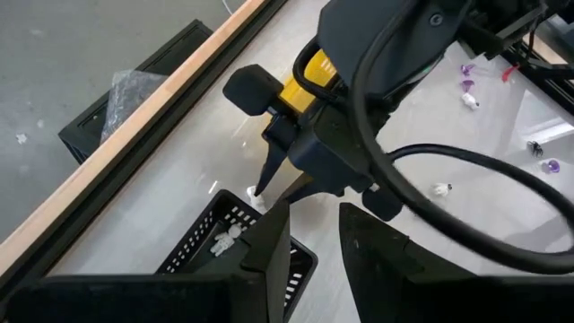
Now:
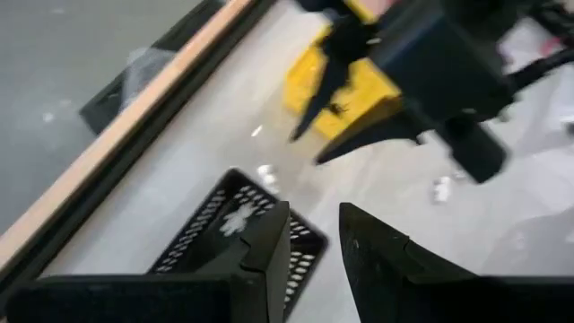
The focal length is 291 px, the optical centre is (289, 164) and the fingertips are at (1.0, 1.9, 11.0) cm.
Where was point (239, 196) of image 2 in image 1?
[228, 216]
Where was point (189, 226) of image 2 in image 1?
[182, 247]
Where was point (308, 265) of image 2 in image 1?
[297, 283]
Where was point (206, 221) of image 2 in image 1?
[195, 242]
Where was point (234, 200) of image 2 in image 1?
[224, 221]
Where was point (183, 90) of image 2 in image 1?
[172, 113]
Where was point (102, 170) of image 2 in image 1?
[92, 192]
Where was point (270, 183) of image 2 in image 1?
[257, 204]
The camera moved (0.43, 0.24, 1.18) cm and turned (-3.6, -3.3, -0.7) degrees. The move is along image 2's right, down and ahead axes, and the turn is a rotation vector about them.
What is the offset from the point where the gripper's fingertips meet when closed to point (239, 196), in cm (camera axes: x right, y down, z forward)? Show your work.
In image 1: (228, 216)
Lens distortion: small
Corrected for the turn = (228, 216) rotated by (3.6, 3.3, 0.7) degrees = (245, 196)
Shift in x = 245 - 239 = 6 px, too small to triangulate
Estimated depth ~ 27.5 cm
Right of the camera = (x - centre x) * depth / focal length = (239 - 289) * 27.5 / 291 = -4.7 cm
Down from the camera = (y - centre y) * depth / focal length = (196 - 164) * 27.5 / 291 = 3.0 cm
Offset = (right, down, depth) - fingertips = (-4.7, 3.0, 27.5) - (1.0, 1.9, 11.0) = (-5.7, 1.1, 16.5) cm
Would closing now pinch that exact spot? no
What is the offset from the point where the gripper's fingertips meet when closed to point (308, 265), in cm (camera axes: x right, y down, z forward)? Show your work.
In image 1: (297, 283)
Lens distortion: small
Corrected for the turn = (297, 283) rotated by (3.6, 3.3, 0.7) degrees = (312, 263)
Shift in x = 312 - 308 = 4 px, too small to triangulate
Estimated depth ~ 25.9 cm
Right of the camera = (x - centre x) * depth / focal length = (308 - 289) * 25.9 / 291 = 1.7 cm
Down from the camera = (y - centre y) * depth / focal length = (265 - 164) * 25.9 / 291 = 9.0 cm
Offset = (right, down, depth) - fingertips = (1.7, 9.0, 25.9) - (1.0, 1.9, 11.0) = (0.7, 7.1, 14.9) cm
Would closing now pinch that exact spot? no
